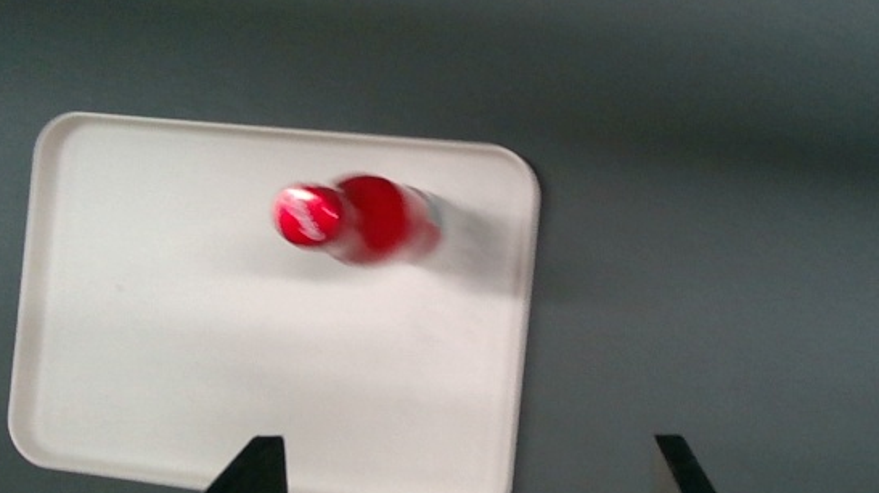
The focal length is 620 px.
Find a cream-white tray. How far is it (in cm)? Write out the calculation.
Pixel: (220, 347)
Endpoints: (21, 292), (526, 342)
Apparent size = √((526 - 21)² + (342 - 292)²) = 507 px
Actual size ≈ 38.4 cm
Distance from the camera = focal length · actual size / apparent size = 620 · 38.4 / 507 = 47.0 cm
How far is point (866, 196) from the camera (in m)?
0.427
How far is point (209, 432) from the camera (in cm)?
45.3
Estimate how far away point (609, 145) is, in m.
0.439
